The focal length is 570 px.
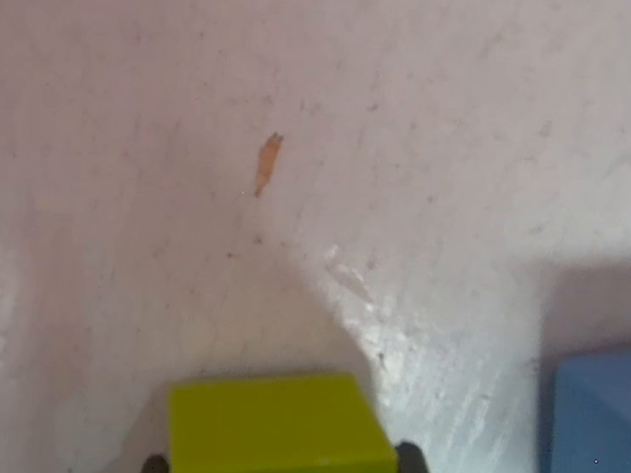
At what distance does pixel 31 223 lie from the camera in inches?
3.31

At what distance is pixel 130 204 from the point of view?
0.09 meters

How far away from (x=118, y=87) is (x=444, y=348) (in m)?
0.07

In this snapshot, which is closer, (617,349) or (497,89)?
(497,89)

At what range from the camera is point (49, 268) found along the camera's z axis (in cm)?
8.7

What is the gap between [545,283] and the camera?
0.359 ft

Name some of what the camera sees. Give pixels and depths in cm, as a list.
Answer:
- green brick (275, 429): 8.7 cm

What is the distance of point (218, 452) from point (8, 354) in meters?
0.04

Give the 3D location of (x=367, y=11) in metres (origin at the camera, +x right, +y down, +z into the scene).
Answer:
(0.007, -0.032, 0.085)

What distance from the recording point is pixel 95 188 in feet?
0.28

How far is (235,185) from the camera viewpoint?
0.295 ft

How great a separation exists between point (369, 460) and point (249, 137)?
46 mm

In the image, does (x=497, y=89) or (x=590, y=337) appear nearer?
(x=497, y=89)

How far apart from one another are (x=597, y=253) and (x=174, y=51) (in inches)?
3.12

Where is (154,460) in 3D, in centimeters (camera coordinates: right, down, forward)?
(-2.6, 3.3, 9.2)

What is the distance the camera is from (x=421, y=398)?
112 mm

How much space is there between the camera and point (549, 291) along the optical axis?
4.33 inches
